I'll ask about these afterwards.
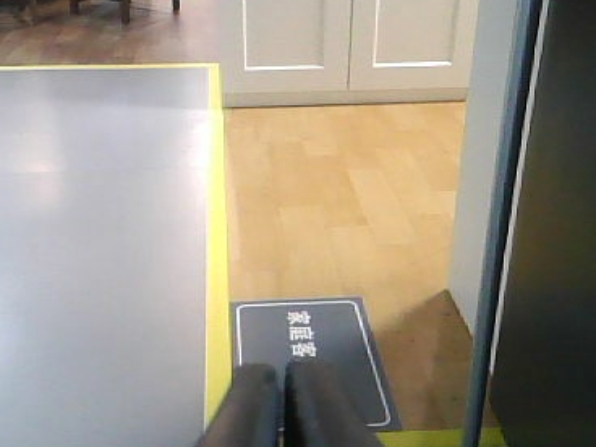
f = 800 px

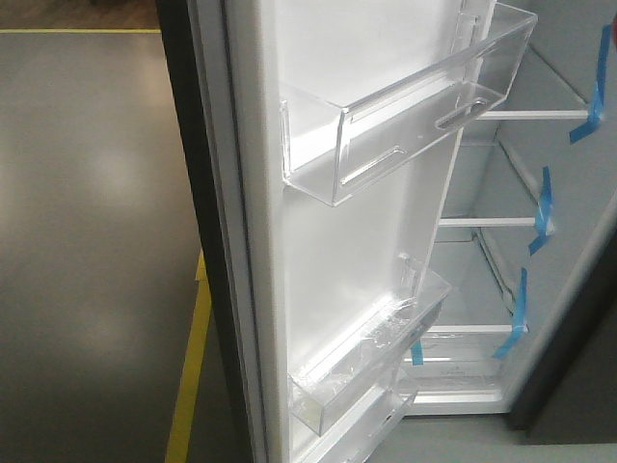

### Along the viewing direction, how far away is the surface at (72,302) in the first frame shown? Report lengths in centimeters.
180

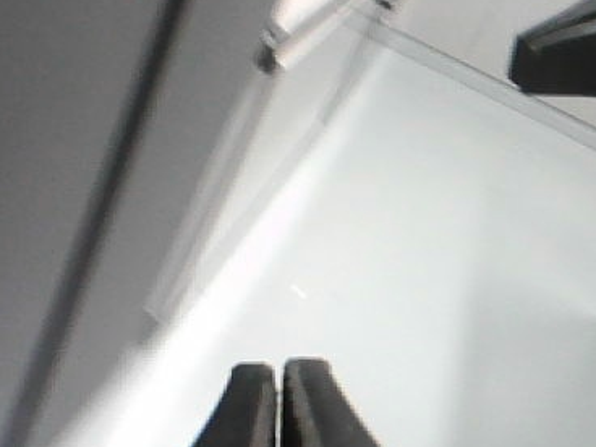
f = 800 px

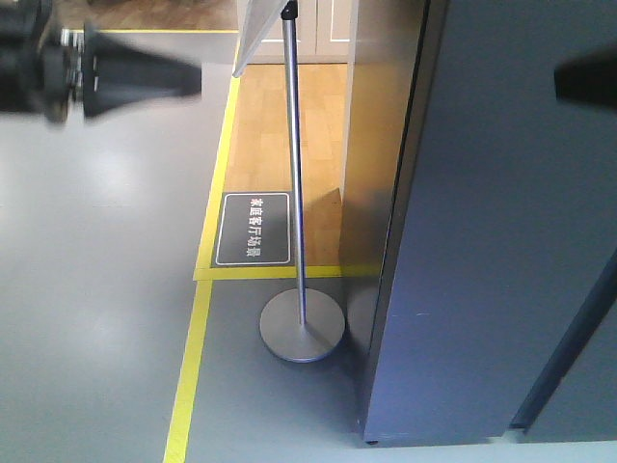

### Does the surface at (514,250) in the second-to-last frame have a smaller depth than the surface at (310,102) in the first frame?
Yes

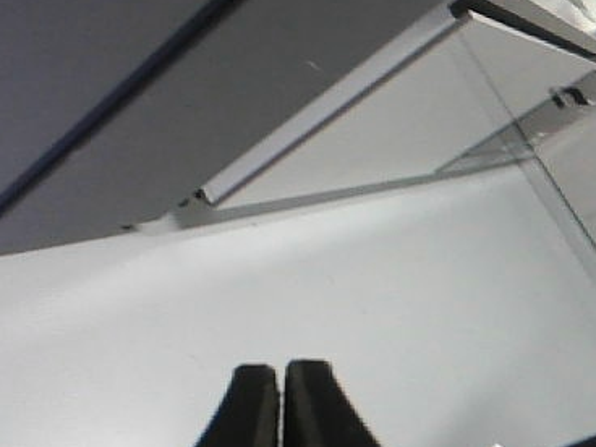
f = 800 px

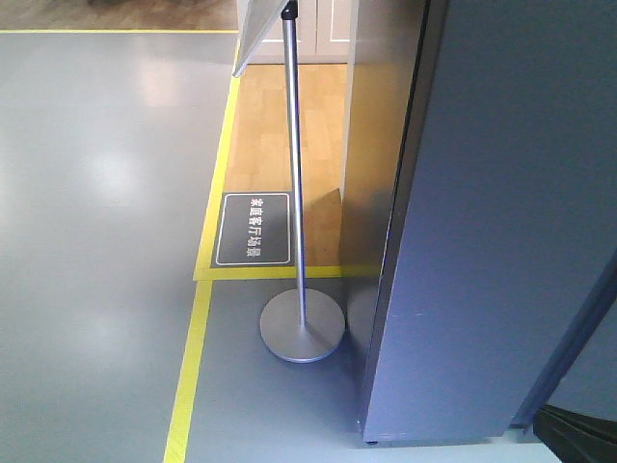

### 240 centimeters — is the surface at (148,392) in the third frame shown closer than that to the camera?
Yes

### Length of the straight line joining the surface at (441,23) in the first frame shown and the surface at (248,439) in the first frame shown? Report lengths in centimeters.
301

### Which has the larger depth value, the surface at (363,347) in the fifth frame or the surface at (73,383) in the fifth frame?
surface at (363,347) in the fifth frame

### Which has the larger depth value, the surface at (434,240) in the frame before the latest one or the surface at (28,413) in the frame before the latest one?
surface at (434,240) in the frame before the latest one

